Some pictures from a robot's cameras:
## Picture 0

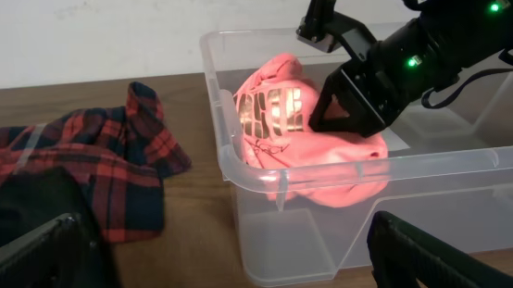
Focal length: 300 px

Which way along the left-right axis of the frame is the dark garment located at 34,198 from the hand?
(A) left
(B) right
(A) left
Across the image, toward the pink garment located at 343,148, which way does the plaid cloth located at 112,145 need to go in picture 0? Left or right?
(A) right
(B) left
(A) right
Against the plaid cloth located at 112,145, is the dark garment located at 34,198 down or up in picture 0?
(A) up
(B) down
(B) down
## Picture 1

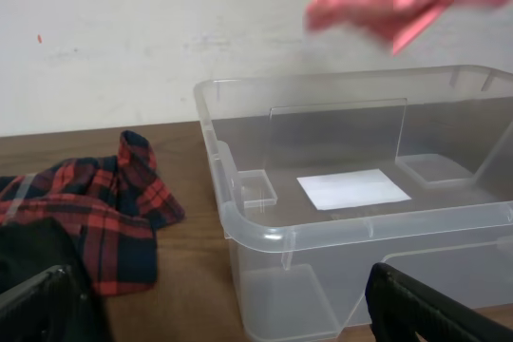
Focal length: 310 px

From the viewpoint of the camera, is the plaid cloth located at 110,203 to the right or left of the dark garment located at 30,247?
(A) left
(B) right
(B) right
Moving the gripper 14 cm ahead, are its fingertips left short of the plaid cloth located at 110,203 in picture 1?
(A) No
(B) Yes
(B) Yes
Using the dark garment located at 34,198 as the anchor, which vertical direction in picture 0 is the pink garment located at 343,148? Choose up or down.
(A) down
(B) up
(B) up
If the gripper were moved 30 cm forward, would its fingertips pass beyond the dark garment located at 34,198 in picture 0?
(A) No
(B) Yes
(B) Yes
